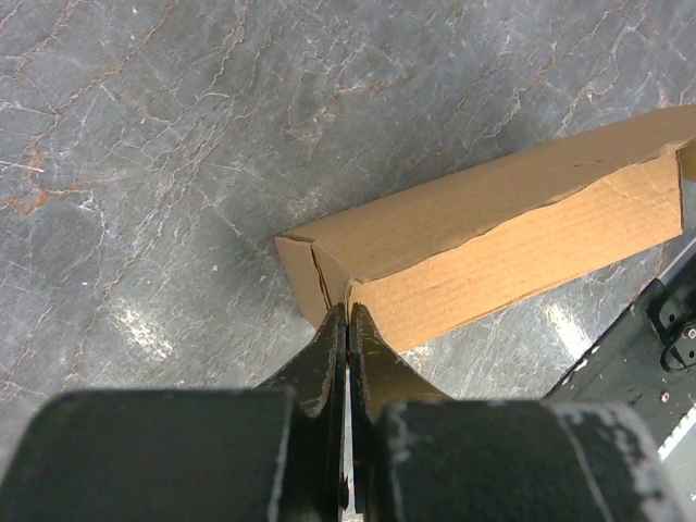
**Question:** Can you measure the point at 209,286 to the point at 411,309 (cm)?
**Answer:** 12.2 cm.

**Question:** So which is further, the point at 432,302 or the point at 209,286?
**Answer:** The point at 209,286.

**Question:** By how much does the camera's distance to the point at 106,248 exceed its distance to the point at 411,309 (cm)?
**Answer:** 5.1 cm.

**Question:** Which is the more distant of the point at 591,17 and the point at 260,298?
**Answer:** The point at 591,17.

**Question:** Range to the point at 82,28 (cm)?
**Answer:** 20.4 cm.

